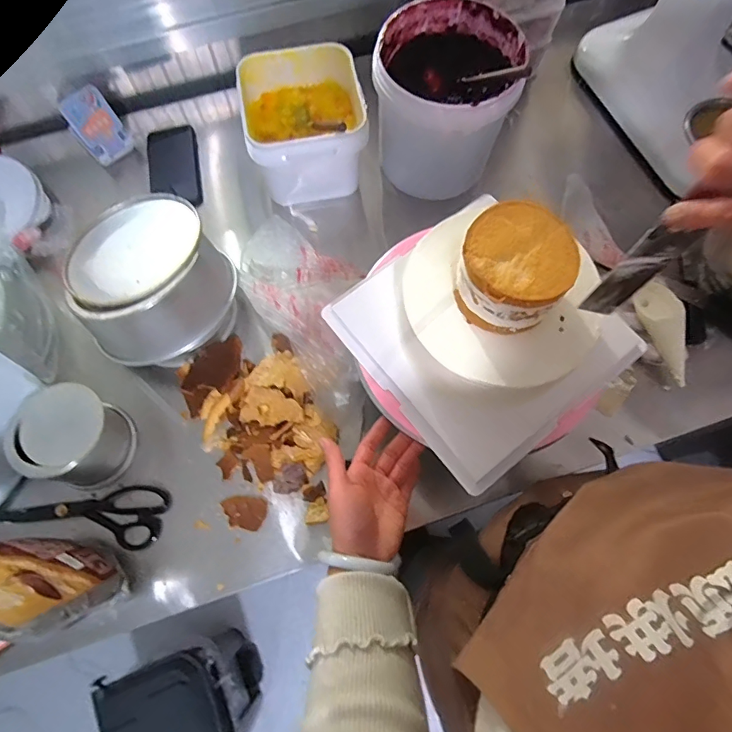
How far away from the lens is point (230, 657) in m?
1.156

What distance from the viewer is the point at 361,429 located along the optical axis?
63.1 cm

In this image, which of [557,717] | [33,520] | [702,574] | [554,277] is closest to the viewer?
[557,717]

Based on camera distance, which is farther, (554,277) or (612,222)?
(612,222)

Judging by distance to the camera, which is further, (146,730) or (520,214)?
(146,730)

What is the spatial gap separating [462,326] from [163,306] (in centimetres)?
37.7

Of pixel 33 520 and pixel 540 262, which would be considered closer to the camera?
pixel 540 262

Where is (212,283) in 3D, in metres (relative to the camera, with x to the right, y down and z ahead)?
(-0.202, -0.109, 0.625)

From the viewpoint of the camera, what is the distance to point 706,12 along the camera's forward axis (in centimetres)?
69.7

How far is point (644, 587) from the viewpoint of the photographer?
0.875ft

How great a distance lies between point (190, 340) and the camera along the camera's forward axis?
2.044ft

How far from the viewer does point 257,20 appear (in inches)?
30.62

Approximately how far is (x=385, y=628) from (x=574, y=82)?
903 millimetres

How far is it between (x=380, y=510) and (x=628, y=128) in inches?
28.84

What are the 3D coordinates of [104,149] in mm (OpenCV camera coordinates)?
(-419, -346, 761)

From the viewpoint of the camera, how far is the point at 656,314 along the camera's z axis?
649 millimetres

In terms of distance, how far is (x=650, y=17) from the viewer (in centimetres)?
73.8

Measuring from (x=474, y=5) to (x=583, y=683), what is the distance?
76.8 cm

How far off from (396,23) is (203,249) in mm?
408

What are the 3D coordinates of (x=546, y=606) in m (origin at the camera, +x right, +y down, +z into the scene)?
(0.110, 0.146, 0.290)

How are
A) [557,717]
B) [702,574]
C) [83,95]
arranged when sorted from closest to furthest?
[557,717] → [702,574] → [83,95]

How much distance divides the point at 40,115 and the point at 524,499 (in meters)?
0.954

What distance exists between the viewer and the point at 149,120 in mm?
860
